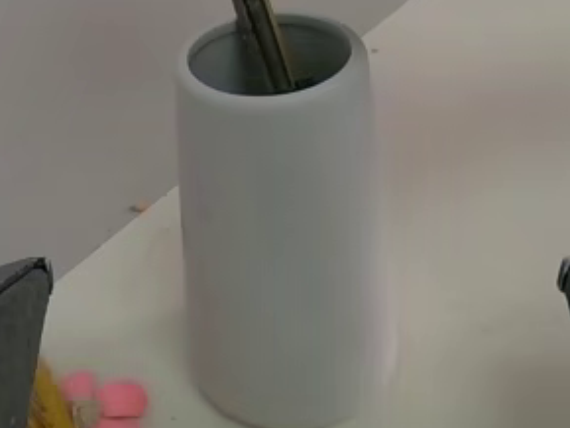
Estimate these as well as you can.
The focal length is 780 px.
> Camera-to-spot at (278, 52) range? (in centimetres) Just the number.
23.2
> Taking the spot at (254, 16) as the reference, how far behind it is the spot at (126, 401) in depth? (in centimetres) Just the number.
6.6
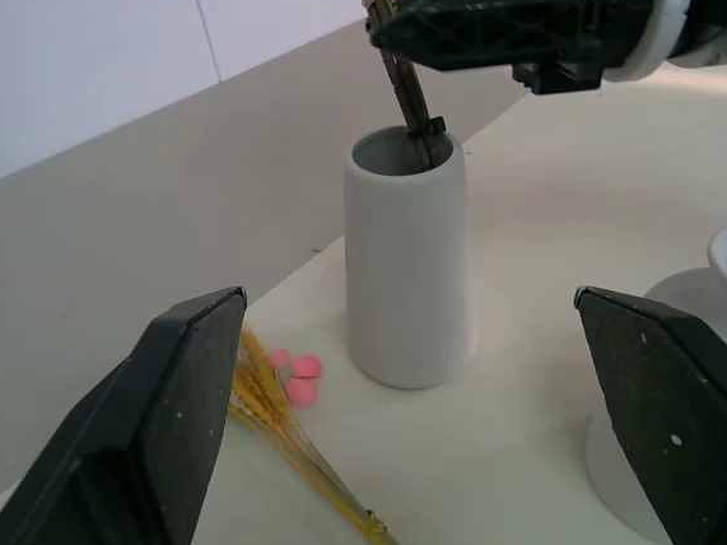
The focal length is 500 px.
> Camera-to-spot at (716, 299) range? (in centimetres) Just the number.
16.3
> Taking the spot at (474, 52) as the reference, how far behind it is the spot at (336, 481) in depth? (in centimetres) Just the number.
8.4
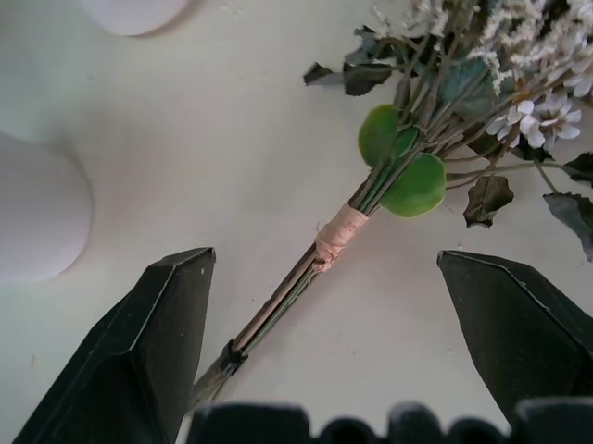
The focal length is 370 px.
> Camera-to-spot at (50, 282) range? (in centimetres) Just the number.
19.0
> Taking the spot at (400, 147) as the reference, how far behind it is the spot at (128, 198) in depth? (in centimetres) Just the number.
6.1
